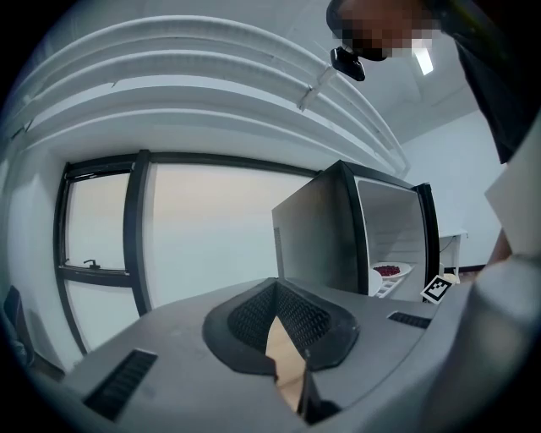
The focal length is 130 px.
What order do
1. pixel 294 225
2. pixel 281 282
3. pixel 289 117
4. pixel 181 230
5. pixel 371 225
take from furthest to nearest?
pixel 289 117
pixel 181 230
pixel 371 225
pixel 294 225
pixel 281 282

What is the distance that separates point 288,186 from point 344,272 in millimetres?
1109

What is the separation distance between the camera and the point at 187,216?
2.598 feet

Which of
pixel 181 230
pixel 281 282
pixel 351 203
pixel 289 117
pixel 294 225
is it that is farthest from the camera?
pixel 289 117

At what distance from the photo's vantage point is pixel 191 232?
2.573 ft

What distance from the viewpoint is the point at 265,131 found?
0.817 metres

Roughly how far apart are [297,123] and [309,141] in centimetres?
18.6

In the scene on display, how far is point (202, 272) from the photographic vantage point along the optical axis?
76.3cm

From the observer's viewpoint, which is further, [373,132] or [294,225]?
[373,132]

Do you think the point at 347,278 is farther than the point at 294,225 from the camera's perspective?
No

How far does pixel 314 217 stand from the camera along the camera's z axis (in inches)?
9.09

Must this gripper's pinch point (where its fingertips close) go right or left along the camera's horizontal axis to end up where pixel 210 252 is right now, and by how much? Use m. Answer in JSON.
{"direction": "left", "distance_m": 0.439}

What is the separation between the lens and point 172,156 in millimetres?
762

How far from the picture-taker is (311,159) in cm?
113.9

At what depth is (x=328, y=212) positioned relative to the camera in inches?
7.60

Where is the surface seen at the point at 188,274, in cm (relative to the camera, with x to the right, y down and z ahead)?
(-56.6, 39.1, 72.1)

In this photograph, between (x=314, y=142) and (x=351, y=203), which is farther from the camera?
(x=314, y=142)

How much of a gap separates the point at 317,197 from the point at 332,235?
0.072 meters

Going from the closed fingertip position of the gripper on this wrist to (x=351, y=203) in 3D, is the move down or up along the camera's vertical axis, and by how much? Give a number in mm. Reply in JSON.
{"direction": "up", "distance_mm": 70}

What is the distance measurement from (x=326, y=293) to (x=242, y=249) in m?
0.892

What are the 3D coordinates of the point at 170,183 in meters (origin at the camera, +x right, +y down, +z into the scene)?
(-0.747, -0.242, 0.772)

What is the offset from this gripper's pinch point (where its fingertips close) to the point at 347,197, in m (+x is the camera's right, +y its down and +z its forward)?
(0.092, -0.079, 0.048)

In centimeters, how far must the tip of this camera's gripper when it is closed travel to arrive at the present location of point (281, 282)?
1.1

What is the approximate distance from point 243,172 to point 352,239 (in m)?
1.031

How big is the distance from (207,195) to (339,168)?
919 mm

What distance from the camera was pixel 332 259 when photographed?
0.186m

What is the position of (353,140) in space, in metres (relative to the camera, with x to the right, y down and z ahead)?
(0.911, -0.849, 1.173)
